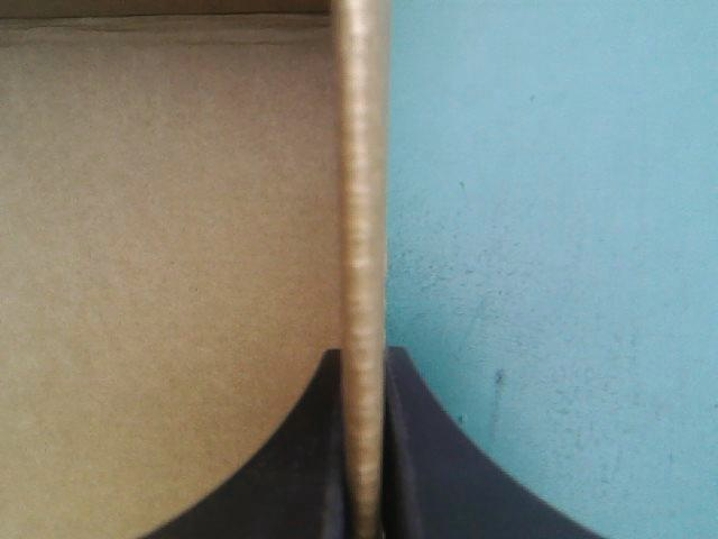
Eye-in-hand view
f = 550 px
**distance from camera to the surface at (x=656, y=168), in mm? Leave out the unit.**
409

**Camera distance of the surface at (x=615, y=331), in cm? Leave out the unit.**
38.2

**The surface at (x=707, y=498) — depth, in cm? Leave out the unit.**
34.3

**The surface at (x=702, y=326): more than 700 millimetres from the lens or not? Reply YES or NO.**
NO

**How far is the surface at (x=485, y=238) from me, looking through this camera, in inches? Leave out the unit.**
16.5

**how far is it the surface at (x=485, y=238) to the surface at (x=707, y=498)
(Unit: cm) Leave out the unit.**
21.3

